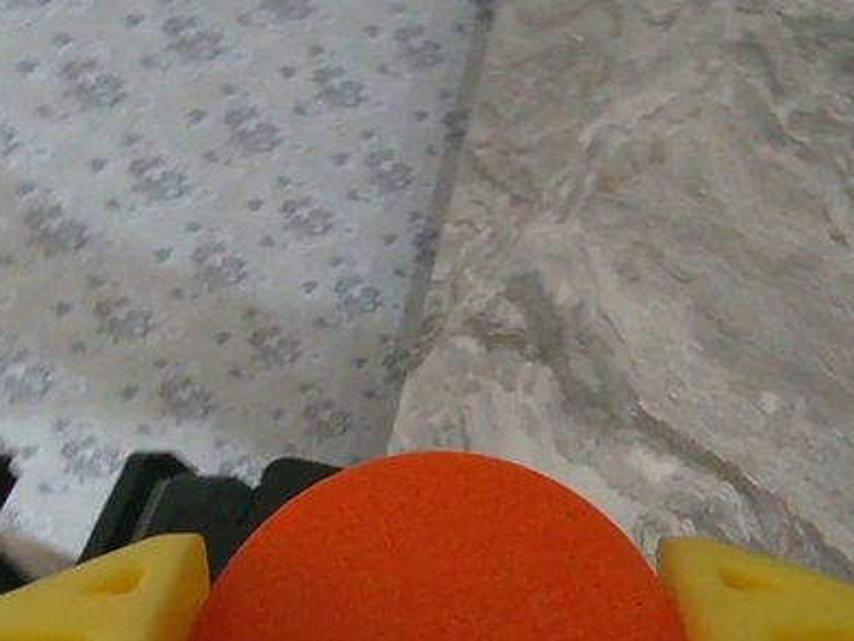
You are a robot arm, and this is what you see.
> The distance from the gripper fingertips to the red-orange cap at pixel (431, 633) is what?
0.015 m
